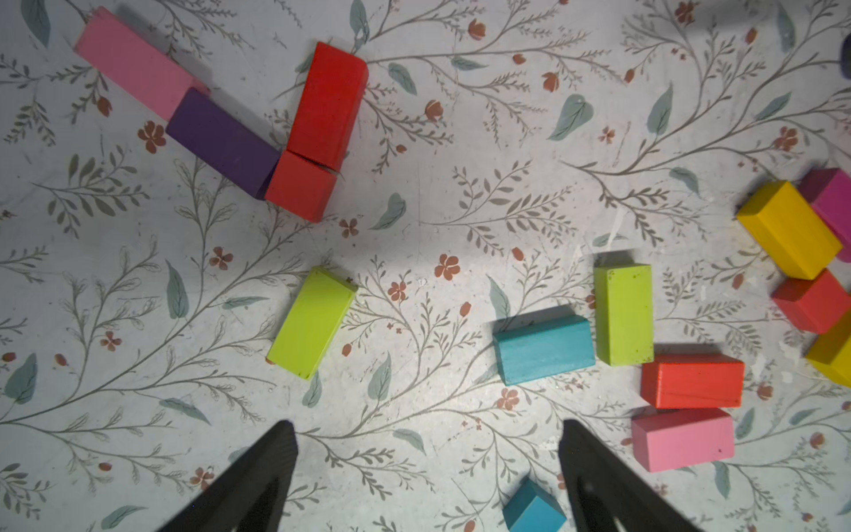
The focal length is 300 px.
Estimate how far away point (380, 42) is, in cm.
18.3
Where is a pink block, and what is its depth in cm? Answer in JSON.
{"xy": [140, 69], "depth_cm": 16.5}
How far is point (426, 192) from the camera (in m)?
0.192
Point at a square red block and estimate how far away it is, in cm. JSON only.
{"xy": [302, 183], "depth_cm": 17.3}
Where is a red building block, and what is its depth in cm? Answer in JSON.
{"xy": [338, 74], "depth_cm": 17.0}
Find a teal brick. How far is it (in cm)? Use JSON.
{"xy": [551, 348], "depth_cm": 18.9}
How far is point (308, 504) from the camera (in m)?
0.204
